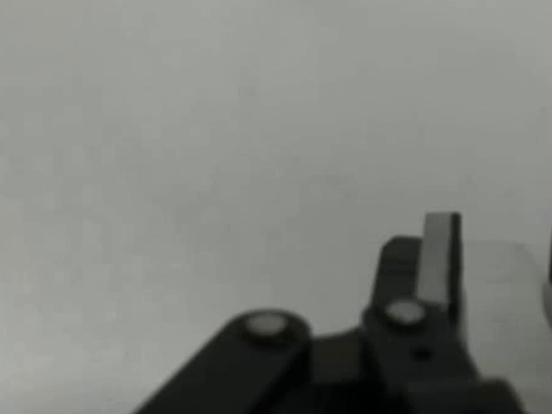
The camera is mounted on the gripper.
Q: What depth would a depth sensor at the camera report for the surface at column 504, row 27? In centimeters, please.
A: 26 centimetres.
Q: Could you tell me how far apart the surface at column 442, row 91 and the surface at column 187, row 59 really are? In centimeters, please.
A: 8 centimetres.
Q: the depth at the surface at column 187, row 59? In centimeters, please.
A: 27 centimetres.
Q: How far from the camera would you say the surface at column 442, row 91 is? In centimeters, please.
A: 26 centimetres.
Q: Guess how far the surface at column 115, row 121 is from the lens. In centimeters, please.
A: 28 centimetres.
